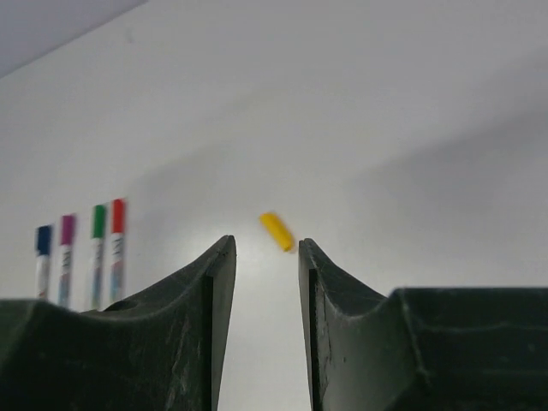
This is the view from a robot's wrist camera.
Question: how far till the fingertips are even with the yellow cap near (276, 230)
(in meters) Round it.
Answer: 0.09 meters

